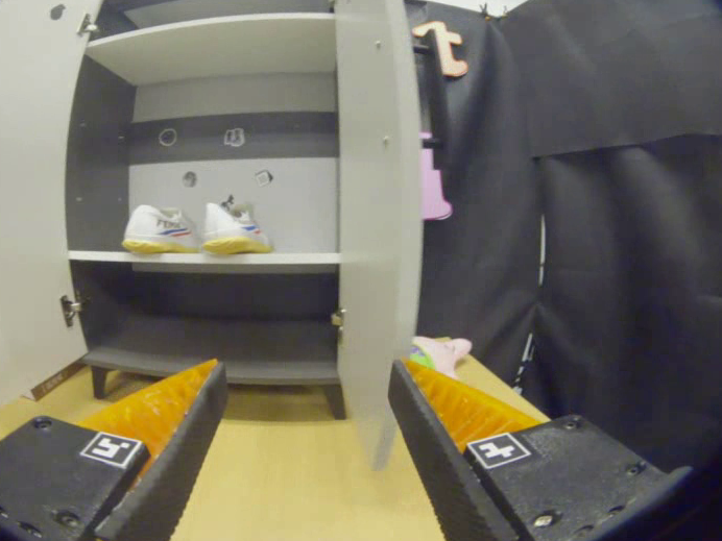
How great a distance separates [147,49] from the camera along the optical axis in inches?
15.44

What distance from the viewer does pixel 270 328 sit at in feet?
2.127

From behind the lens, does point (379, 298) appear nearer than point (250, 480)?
Yes

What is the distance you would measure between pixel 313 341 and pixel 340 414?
0.163 metres

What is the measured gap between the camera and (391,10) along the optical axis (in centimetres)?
18.5

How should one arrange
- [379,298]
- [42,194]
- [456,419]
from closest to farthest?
1. [456,419]
2. [379,298]
3. [42,194]

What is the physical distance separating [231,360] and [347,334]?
22.4 cm

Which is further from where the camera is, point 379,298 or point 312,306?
point 312,306

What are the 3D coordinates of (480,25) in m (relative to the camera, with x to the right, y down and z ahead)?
(0.533, -1.038, 0.900)

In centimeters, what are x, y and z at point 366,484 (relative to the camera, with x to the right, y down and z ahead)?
(2.5, 34.0, 37.8)

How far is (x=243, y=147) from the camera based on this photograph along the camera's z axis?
0.660m

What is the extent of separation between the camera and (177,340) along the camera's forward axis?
54.4 centimetres

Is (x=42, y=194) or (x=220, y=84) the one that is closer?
(x=42, y=194)

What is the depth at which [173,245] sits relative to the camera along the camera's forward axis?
1.463 ft

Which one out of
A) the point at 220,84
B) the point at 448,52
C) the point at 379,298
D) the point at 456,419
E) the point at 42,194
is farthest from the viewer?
the point at 448,52

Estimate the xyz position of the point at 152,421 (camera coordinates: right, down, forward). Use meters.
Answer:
(-0.067, 0.062, 0.087)

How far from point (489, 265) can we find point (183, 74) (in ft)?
3.554

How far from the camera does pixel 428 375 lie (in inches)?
5.55

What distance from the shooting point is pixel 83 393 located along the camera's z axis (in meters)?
0.449

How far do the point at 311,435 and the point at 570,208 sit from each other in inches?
39.91

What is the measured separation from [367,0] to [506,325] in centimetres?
116.1

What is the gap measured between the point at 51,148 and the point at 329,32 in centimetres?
53.0

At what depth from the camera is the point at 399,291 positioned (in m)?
0.227
